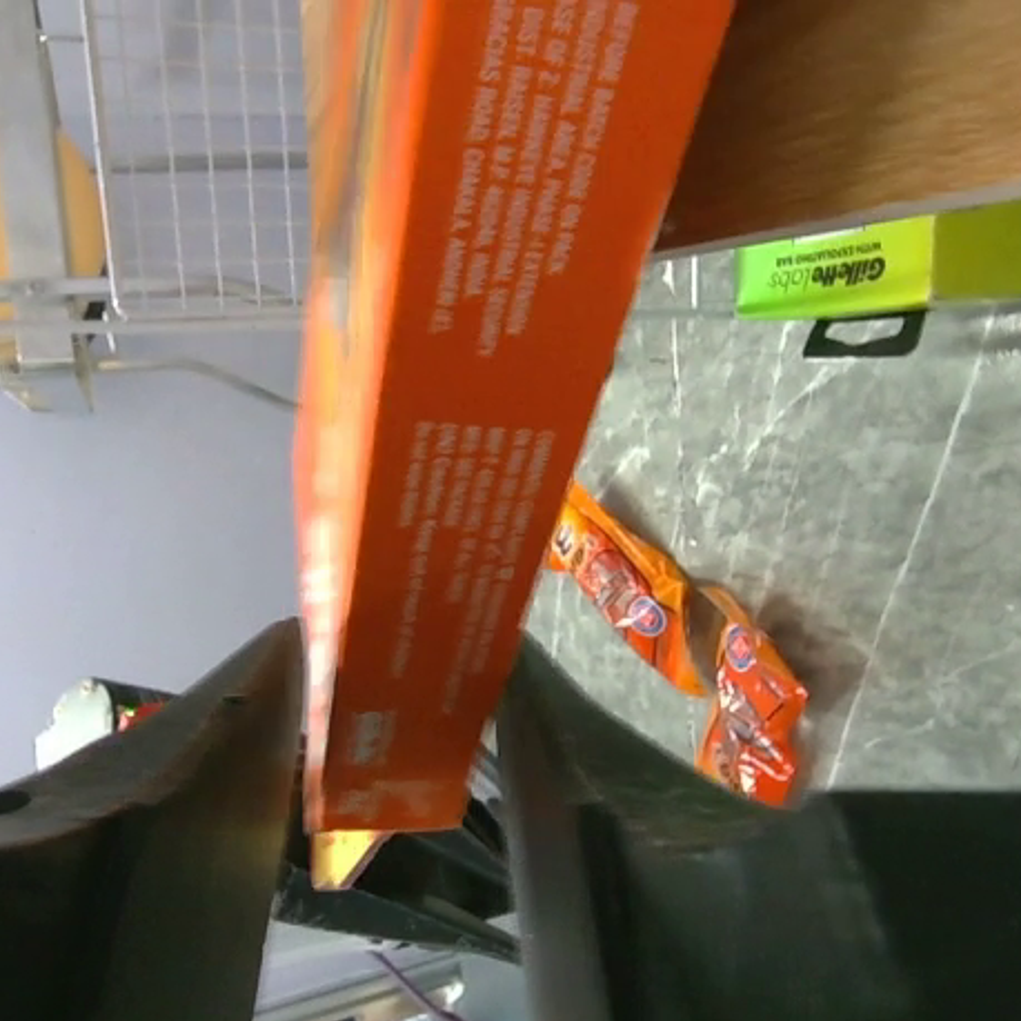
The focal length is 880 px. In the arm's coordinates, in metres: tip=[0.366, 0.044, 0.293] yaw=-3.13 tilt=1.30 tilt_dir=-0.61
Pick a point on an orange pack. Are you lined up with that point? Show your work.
Orange pack: pixel (635, 583)
Going straight down, the gripper lands: right of the picture
Gap right in the picture ≈ -0.314 m
Gap up in the picture ≈ -0.124 m
Picture right, in the arm's axes = (cos(yaw), sin(yaw)) = (cos(-3.13), sin(-3.13)) = (-1.000, -0.012)
Picture up, in the arm's axes = (-sin(yaw), cos(yaw)) = (0.012, -1.000)
Move = gap right * picture right + gap up * picture up = -0.314 * (-1.000, -0.012) + (-0.124) * (0.012, -1.000) = (0.313, 0.128) m
Target = tip + move = (0.366, 0.044) + (0.313, 0.128) = (0.679, 0.172) m
Length of the move = sqrt(0.313^2 + 0.128^2) = 0.338 m
Lined up (within 0.02 m)? 0.338 >= 0.02, so no
